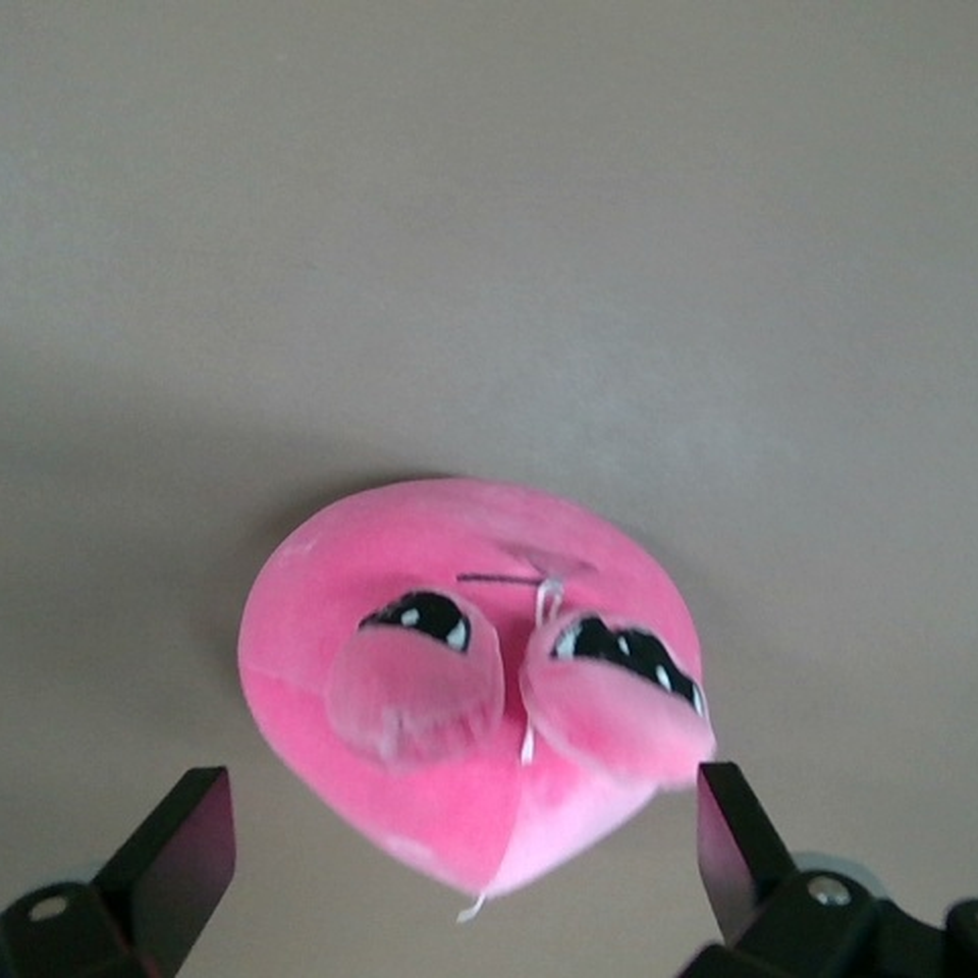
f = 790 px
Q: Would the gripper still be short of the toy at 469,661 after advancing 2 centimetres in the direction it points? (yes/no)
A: yes
